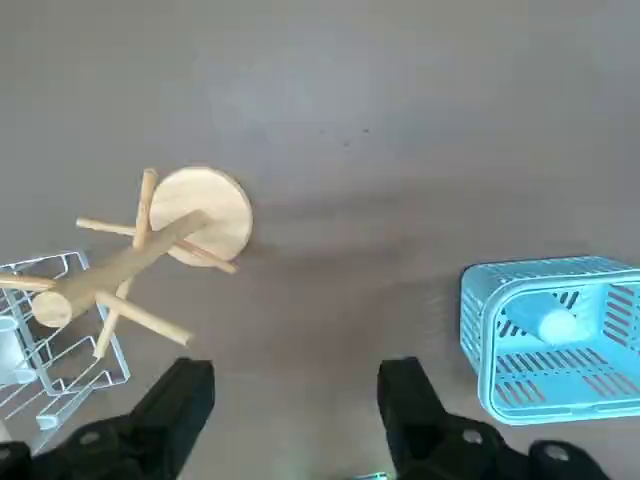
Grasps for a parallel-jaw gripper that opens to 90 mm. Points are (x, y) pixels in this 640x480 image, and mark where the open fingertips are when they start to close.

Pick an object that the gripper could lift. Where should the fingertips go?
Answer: [[45, 386], [55, 445]]

